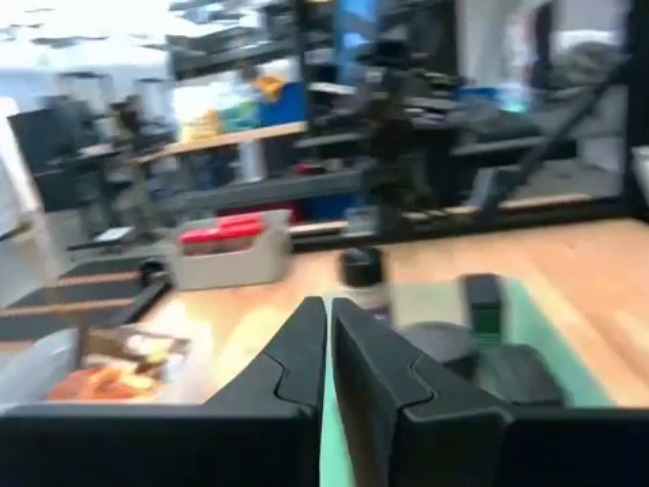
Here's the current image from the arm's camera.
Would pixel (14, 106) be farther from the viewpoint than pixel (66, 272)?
yep
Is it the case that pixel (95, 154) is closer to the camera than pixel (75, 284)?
nope
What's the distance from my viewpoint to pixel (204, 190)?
roughly 8.5 ft
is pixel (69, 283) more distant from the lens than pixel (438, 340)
yep
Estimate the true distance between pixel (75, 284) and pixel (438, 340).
roughly 12.7 ft
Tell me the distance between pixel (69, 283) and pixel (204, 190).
roughly 6.1 ft
